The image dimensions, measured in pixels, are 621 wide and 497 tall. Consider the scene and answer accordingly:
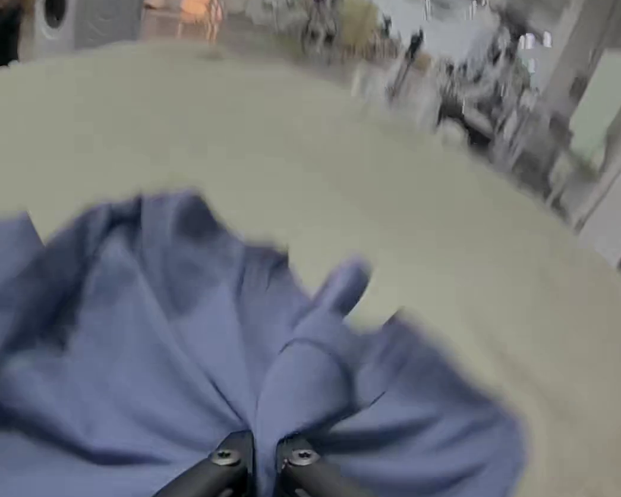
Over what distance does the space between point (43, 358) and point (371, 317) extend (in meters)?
0.197

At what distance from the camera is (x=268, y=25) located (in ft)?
17.766

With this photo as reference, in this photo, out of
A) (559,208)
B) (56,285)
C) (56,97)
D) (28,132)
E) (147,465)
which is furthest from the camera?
(559,208)

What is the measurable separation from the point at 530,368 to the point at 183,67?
2.110 ft

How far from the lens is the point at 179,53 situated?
0.583 metres

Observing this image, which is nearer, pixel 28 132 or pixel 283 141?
pixel 28 132

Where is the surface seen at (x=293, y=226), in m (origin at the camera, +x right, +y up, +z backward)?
(-0.013, 0.017, -0.267)

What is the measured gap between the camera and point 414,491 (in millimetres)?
128

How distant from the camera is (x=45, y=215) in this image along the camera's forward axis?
0.598 feet

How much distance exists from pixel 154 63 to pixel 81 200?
1.377 ft

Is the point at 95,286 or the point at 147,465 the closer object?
the point at 147,465

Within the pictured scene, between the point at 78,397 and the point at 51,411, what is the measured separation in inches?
0.55

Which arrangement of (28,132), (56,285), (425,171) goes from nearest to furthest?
(56,285) → (28,132) → (425,171)

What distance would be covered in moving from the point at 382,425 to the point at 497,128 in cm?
428.8

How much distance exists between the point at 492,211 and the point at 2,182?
0.633 m

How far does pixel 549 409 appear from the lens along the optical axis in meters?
0.236

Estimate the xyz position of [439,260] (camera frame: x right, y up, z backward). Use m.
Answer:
(0.128, -0.009, -0.322)

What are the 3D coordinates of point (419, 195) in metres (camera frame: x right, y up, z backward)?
(0.140, 0.068, -0.419)

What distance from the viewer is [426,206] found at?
1.323ft

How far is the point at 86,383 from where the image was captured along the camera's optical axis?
0.382ft

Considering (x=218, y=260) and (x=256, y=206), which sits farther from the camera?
(x=256, y=206)

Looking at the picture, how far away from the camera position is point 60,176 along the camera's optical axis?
214mm

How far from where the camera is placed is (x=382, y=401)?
15.0 cm
